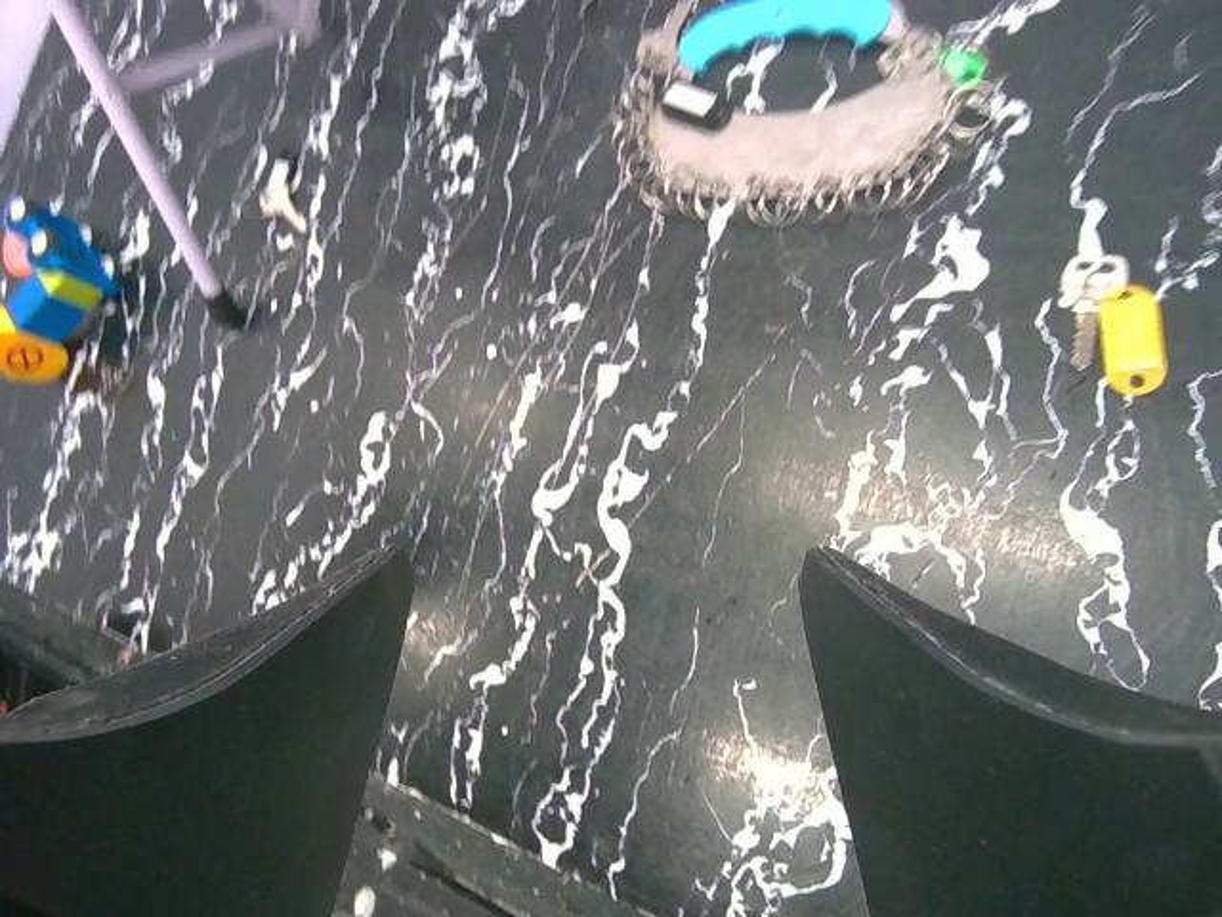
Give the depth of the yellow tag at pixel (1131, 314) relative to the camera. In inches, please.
about 12.9 inches

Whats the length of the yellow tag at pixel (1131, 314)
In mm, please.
about 49 millimetres

